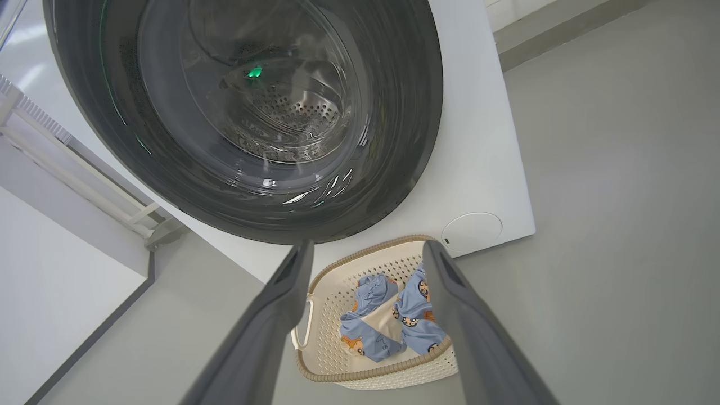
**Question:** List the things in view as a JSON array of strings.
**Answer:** ["washing machine", "laundry basket", "blue patterned cloth", "gripper fingers", "floor"]

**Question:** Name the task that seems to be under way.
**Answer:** doing laundry

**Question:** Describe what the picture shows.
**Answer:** A gripper is held above a cream basket of blue patterned cloth, next to a white front-loading washing machine with a dark round door on a grey floor.

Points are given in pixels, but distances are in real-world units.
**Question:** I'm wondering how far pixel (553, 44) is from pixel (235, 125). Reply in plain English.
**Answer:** approx 105.0 centimetres

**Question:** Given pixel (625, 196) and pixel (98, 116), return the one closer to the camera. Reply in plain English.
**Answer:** Pixel (98, 116) is in front.

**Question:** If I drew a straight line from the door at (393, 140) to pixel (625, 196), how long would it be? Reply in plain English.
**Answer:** It's about 45.7 centimetres.

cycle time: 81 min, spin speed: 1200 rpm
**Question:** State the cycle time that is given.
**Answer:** The cycle time is 81 minutes.

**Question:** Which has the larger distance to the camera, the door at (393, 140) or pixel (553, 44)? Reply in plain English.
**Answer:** That's pixel (553, 44).

